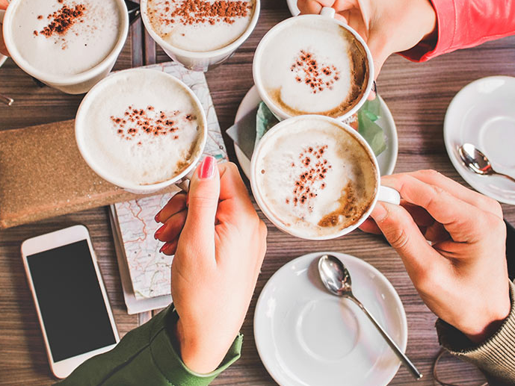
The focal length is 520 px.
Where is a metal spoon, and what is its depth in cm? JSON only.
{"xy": [344, 288], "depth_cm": 49.8}
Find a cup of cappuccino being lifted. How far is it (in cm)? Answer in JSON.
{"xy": [66, 29], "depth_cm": 44.8}
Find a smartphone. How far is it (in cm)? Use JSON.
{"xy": [69, 297], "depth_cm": 48.6}
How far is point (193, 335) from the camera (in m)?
0.385
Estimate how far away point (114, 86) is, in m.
0.440
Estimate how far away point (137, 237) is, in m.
0.493
